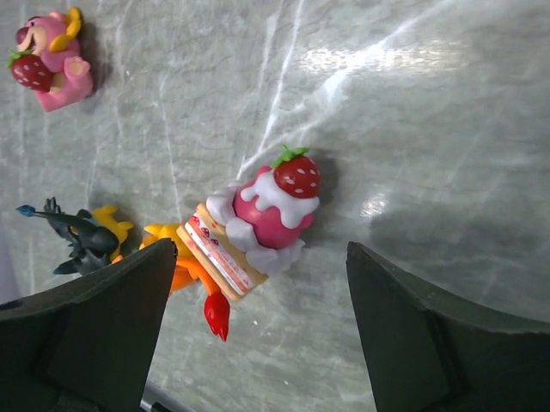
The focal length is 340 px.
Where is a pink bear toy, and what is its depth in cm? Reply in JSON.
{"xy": [48, 34], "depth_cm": 21.0}
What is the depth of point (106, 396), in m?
0.090
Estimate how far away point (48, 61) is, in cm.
20.3
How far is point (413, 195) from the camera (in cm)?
14.7
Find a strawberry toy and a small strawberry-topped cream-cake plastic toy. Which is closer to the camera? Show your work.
Strawberry toy: at (29, 70), depth: about 19.7 cm
Small strawberry-topped cream-cake plastic toy: at (241, 233), depth: about 15.1 cm
Compare the depths: 15.1 < 19.7
Closer: small strawberry-topped cream-cake plastic toy
